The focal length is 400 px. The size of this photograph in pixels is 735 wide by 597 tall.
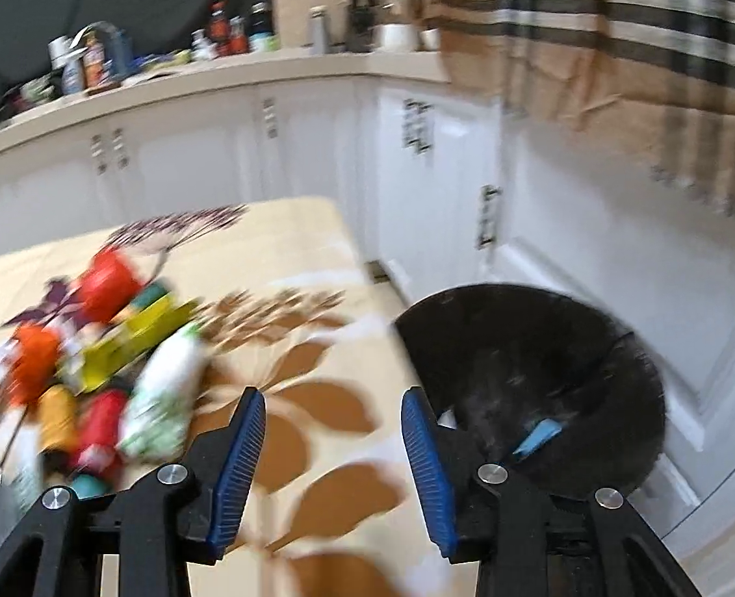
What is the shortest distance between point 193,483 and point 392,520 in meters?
0.11

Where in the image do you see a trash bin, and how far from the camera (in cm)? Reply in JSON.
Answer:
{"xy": [535, 381], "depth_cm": 44.8}

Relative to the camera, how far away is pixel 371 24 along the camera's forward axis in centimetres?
123.0

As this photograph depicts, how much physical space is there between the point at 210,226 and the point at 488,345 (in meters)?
0.34

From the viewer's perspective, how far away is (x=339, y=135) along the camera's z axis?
1.14 m

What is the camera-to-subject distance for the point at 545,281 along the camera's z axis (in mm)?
591

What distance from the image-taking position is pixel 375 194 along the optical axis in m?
1.29

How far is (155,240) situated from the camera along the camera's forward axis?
0.38 metres

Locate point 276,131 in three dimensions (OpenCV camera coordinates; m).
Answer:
(-0.259, -0.489, 1.078)

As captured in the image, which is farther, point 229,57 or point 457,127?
point 229,57

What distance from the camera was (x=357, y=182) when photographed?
1.25 m

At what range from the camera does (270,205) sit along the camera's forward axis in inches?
17.51

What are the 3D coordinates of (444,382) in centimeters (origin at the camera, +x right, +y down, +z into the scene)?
(8.7, 9.2, 43.3)

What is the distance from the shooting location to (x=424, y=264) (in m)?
1.04

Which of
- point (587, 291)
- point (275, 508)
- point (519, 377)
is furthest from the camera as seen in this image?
point (587, 291)

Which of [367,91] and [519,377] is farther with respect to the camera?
[367,91]

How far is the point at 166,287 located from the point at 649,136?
454 mm

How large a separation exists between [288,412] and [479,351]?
29.3 centimetres
